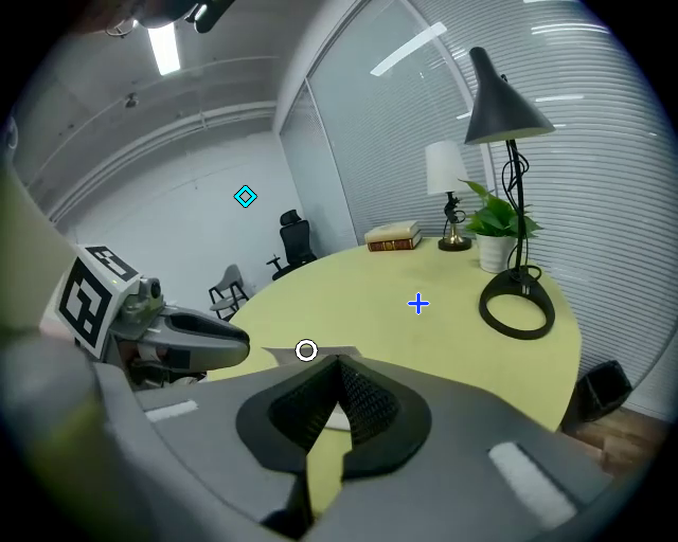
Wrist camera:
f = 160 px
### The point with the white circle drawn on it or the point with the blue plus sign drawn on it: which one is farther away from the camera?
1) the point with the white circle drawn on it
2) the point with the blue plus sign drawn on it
2) the point with the blue plus sign drawn on it

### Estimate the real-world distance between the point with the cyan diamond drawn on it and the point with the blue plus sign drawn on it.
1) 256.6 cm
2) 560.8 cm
1) 256.6 cm

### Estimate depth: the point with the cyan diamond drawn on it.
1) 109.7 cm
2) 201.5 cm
2) 201.5 cm

